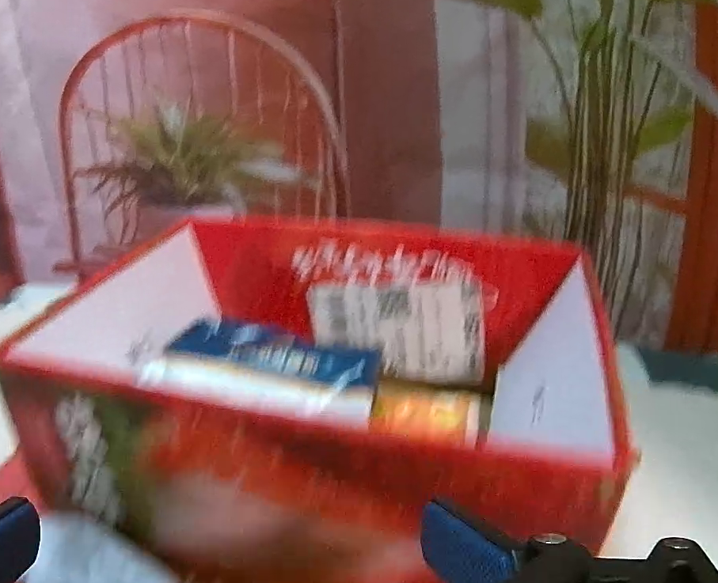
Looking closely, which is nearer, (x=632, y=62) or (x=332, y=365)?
(x=332, y=365)

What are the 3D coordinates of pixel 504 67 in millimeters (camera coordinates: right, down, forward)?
(165, -240, 594)

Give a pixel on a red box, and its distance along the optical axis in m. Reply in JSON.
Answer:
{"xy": [321, 459], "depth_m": 0.226}

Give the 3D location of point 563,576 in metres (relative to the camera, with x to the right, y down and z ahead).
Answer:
(0.033, 0.041, 0.078)

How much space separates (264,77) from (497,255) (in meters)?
0.394

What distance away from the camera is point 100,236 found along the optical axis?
0.815m

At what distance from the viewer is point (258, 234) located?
1.492 ft

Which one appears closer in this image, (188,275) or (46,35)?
(188,275)

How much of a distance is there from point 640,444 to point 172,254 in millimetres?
389

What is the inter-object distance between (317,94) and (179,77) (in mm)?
181

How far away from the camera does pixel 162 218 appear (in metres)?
0.778

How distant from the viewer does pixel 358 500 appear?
0.754 feet

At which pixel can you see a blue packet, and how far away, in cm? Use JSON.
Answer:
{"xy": [274, 360], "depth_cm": 38.7}

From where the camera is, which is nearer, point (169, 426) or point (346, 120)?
point (169, 426)

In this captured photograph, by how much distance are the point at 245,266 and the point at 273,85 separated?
0.299 meters

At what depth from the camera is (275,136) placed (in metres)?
0.692

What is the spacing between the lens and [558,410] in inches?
11.50

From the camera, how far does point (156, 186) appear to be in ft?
2.486

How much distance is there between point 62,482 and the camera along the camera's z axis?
292mm
